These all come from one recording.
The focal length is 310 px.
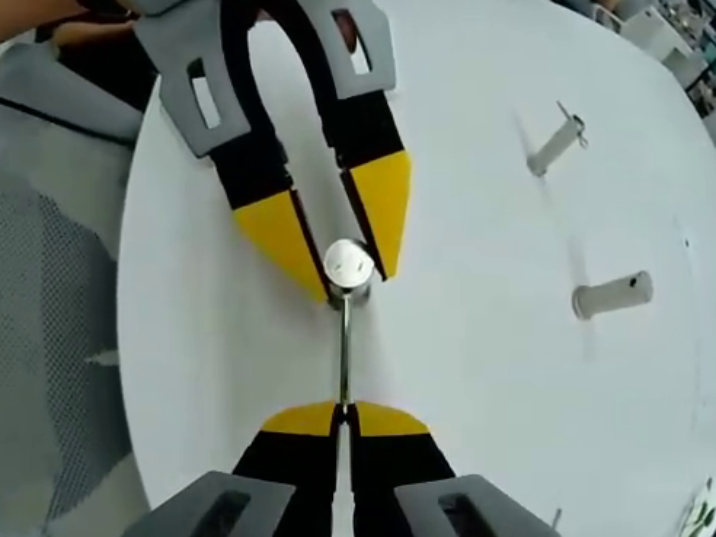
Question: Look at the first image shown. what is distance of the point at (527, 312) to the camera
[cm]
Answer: 18.2 cm.

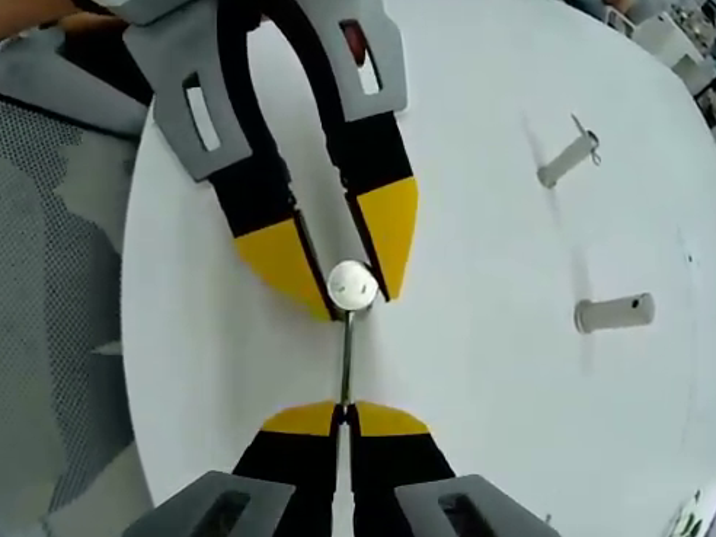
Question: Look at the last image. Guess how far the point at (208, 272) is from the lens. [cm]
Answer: 17.6 cm.

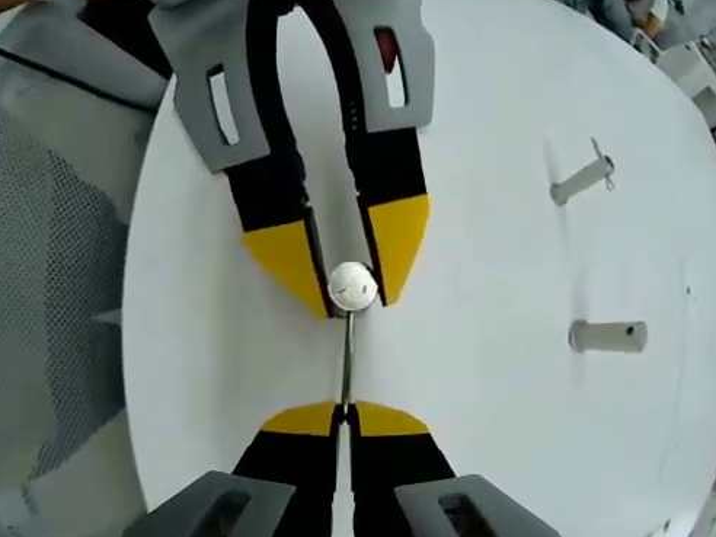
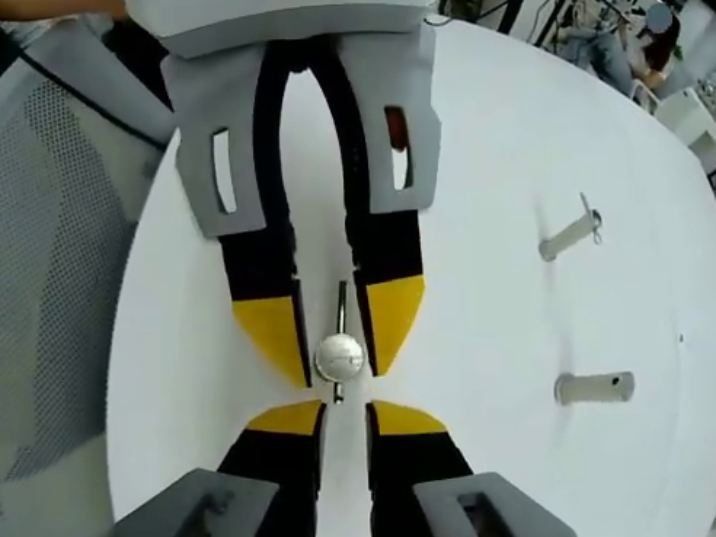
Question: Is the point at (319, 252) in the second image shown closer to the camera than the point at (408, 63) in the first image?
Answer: Yep.

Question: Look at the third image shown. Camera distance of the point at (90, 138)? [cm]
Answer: 15.4 cm.

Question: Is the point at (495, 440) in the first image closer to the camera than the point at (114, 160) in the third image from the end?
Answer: Yep.

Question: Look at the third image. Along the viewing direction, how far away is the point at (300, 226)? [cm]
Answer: 9.7 cm.

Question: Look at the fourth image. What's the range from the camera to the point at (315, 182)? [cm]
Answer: 21.7 cm.

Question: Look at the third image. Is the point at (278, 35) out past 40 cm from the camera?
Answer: Nope.

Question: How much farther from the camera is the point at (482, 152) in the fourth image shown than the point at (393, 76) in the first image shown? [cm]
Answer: 16.0 cm.

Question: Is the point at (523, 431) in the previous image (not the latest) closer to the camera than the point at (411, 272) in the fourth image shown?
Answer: Nope.

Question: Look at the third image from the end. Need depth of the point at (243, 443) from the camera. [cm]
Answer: 15.6 cm.

